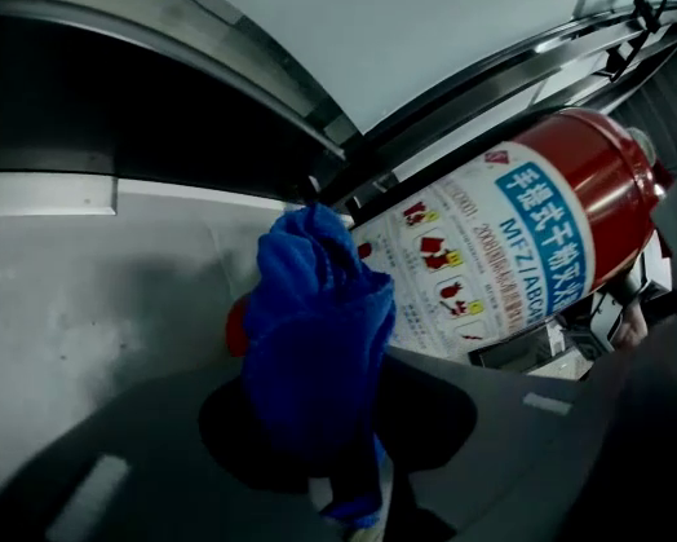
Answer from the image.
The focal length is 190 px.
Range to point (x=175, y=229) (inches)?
7.8 inches.
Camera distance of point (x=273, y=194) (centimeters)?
36.8 centimeters.
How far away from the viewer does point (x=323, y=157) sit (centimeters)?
32.1 centimeters.
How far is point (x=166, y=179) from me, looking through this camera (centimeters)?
19.0 centimeters.
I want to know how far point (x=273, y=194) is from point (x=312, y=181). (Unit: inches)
3.4 inches.
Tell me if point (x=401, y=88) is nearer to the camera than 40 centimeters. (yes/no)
Yes.
